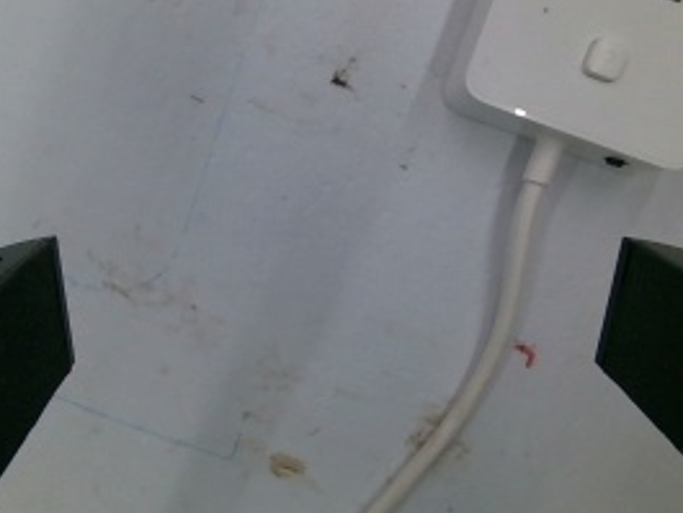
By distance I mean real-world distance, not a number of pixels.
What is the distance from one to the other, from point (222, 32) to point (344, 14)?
0.05 meters

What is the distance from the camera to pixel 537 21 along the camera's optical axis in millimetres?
197

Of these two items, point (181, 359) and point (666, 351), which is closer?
point (666, 351)

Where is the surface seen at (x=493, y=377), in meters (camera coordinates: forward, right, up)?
(0.241, 0.062, -0.050)

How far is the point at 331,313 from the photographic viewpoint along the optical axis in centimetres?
23.5

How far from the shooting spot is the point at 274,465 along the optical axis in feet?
0.79

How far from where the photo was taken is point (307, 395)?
23.8 cm

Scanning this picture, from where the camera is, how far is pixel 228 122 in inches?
8.79

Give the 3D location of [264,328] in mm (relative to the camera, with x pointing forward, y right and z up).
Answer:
(234, -33, -30)

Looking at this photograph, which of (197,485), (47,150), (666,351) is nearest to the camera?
(666,351)

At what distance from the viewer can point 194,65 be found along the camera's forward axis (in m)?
0.22

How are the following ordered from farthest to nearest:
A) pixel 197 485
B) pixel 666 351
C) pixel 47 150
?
pixel 197 485 → pixel 47 150 → pixel 666 351

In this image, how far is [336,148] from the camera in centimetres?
22.7

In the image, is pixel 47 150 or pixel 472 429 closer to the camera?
pixel 47 150

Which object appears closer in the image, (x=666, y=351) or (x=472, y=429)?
(x=666, y=351)

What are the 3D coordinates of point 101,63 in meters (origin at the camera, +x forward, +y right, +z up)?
(0.217, -0.098, 0.079)

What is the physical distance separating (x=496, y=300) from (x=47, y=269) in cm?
18.7

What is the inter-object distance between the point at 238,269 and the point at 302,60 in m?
0.09

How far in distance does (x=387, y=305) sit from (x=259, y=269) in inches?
2.19

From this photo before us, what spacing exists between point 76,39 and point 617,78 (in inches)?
8.05

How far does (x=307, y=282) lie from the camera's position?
0.23 meters

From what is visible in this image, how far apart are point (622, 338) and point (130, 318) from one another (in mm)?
189

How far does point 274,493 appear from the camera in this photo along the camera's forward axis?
24.3 centimetres
